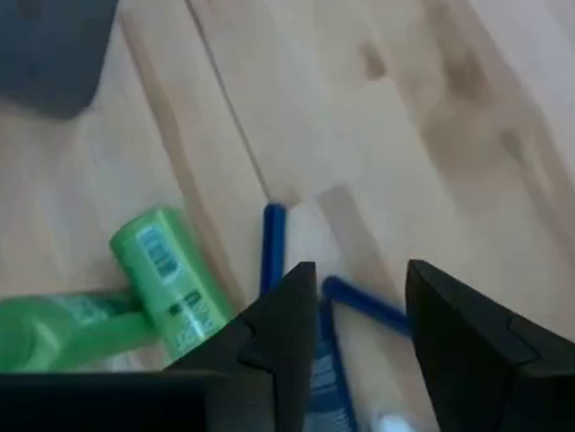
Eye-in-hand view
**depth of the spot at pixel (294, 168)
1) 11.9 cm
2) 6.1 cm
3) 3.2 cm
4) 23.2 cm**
4)

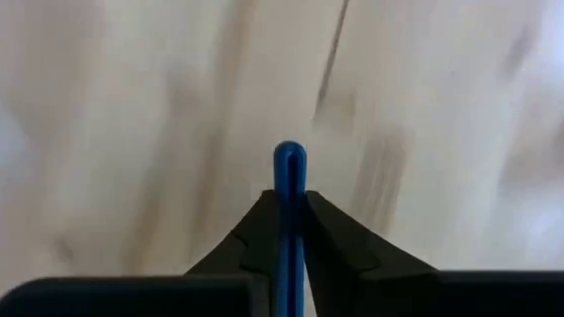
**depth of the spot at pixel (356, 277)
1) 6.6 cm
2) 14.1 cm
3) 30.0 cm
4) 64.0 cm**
1)

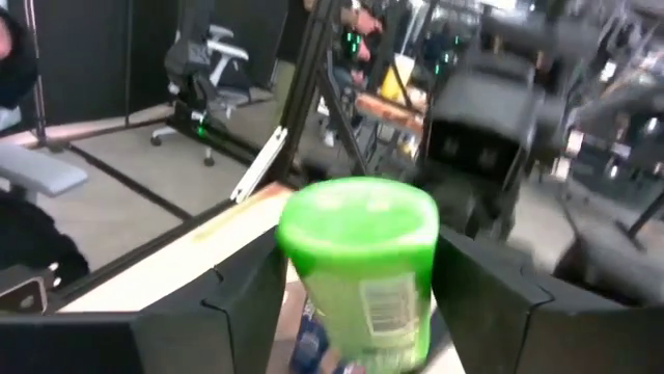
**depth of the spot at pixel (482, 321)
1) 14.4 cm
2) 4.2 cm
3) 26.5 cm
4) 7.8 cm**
4)

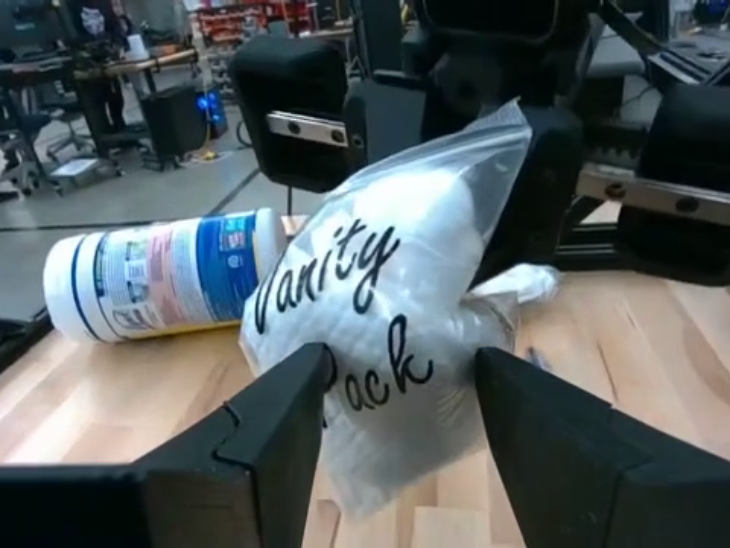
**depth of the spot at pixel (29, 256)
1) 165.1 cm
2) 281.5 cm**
2)

